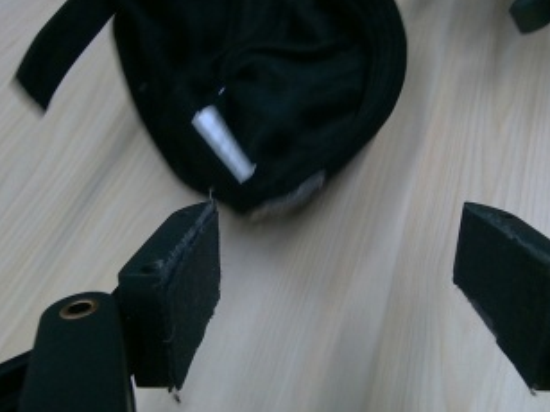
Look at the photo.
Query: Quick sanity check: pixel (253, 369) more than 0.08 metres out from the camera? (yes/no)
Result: Yes.
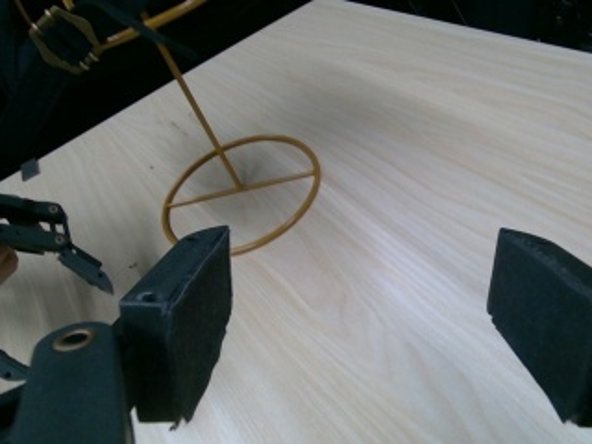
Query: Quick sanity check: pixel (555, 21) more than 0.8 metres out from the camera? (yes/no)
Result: Yes.
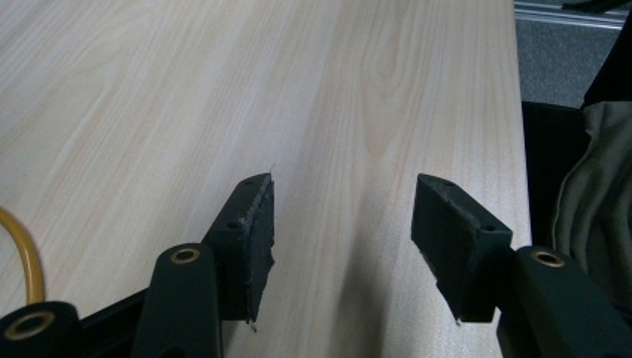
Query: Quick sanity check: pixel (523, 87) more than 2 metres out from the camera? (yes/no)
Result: No.
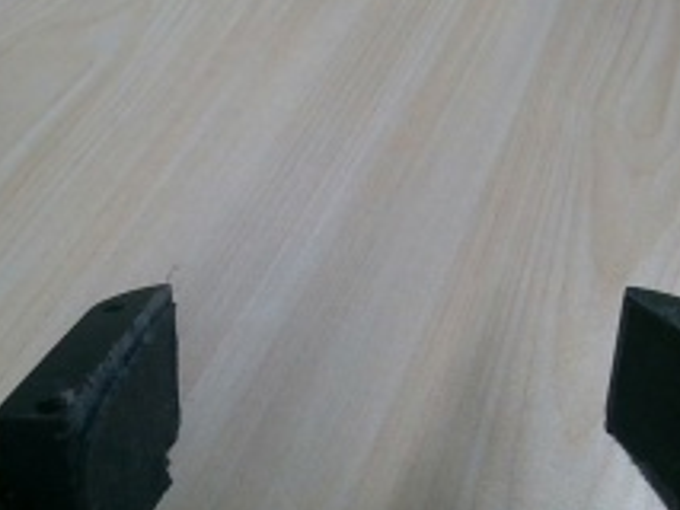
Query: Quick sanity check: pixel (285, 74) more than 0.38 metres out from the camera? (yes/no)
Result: No.
